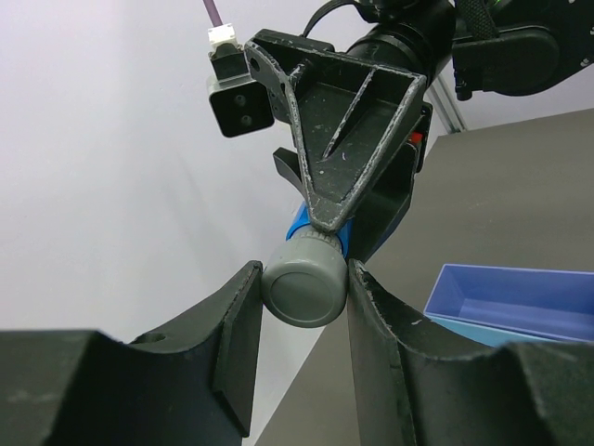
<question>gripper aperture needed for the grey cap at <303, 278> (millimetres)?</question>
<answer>30mm</answer>
